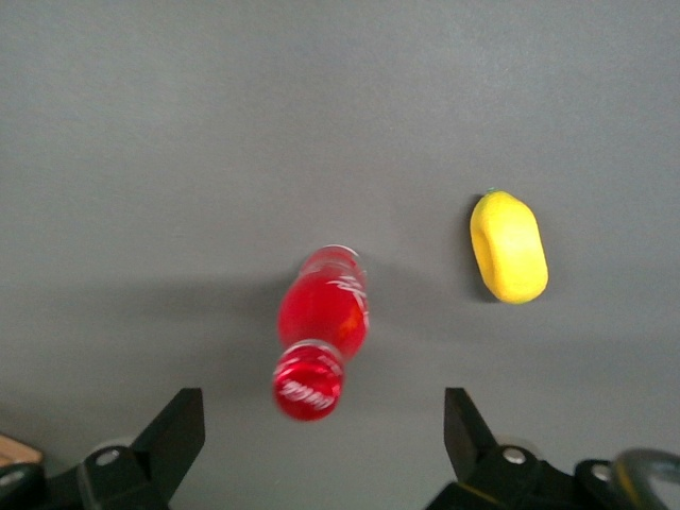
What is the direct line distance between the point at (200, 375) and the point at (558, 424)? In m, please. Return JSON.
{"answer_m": 0.317}
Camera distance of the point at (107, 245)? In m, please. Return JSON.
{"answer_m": 0.330}
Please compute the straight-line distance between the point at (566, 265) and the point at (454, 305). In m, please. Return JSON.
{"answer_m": 0.096}
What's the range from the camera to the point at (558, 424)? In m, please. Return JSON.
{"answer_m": 0.359}
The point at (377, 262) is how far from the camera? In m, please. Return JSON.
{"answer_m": 0.331}
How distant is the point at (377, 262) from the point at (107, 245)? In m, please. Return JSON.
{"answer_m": 0.219}
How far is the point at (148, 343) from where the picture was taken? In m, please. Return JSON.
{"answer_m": 0.347}
